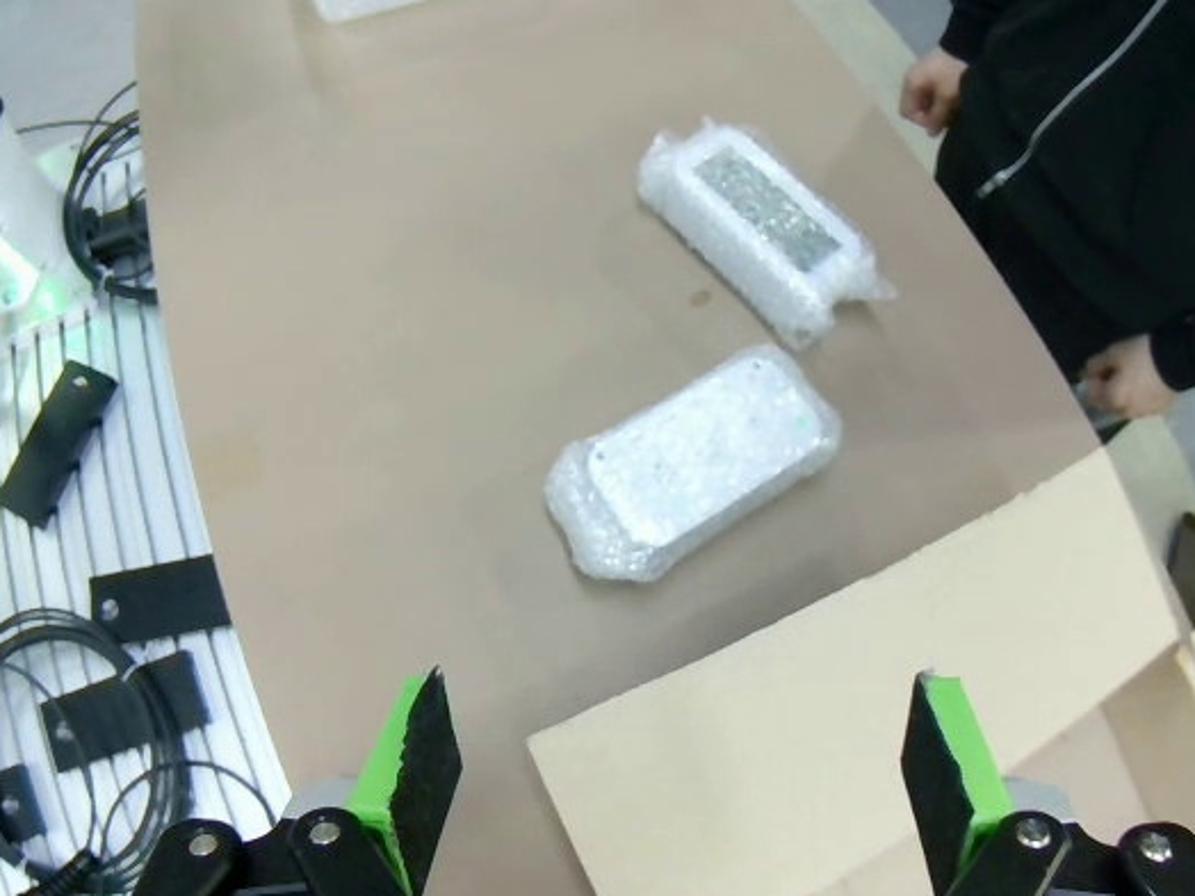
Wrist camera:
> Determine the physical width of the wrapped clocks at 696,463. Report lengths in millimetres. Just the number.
80
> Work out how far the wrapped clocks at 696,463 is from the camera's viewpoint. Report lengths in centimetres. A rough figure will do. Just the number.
46
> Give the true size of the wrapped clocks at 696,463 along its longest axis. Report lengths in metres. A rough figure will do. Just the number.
0.17
